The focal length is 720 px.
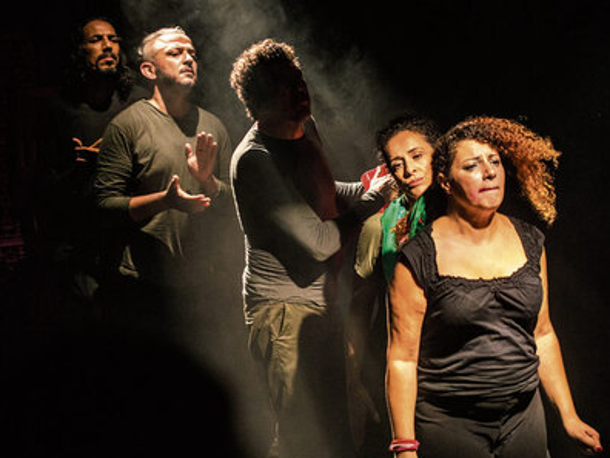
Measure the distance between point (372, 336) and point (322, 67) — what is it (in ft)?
4.01

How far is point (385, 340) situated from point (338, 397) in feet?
1.13

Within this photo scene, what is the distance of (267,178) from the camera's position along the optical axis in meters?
3.11

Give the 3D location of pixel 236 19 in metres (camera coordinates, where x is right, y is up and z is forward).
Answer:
(-0.31, 0.94, 3.32)

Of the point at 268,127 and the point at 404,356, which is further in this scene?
the point at 268,127

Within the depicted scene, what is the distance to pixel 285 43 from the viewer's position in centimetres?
328

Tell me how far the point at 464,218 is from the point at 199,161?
118 cm

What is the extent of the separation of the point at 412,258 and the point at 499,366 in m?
0.51

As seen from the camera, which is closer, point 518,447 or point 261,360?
point 518,447

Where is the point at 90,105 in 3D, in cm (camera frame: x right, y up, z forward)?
(-95, 55, 329)

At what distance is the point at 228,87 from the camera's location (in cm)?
333

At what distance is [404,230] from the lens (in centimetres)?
292

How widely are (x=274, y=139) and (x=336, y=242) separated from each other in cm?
52

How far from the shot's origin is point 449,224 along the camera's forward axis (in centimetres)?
266

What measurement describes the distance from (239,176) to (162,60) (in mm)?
636

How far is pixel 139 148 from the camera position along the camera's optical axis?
3213 millimetres

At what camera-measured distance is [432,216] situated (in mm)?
2844

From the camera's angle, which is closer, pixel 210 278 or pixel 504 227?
pixel 504 227

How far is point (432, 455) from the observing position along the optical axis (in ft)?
8.48

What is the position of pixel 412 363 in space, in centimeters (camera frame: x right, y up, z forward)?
(39, -49, 257)

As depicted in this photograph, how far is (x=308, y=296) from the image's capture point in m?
3.14
